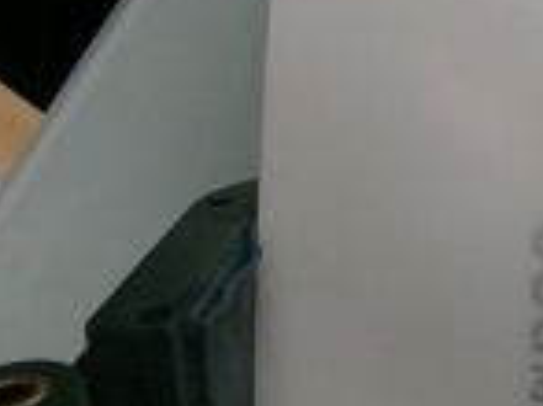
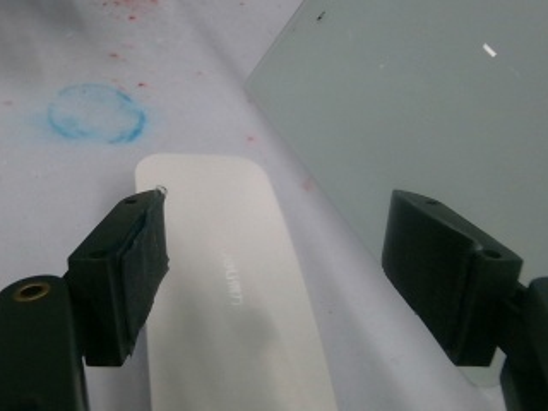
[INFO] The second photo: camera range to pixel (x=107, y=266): 0.065m
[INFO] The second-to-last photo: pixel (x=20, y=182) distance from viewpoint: 0.135m
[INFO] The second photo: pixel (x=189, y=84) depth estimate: 0.230m
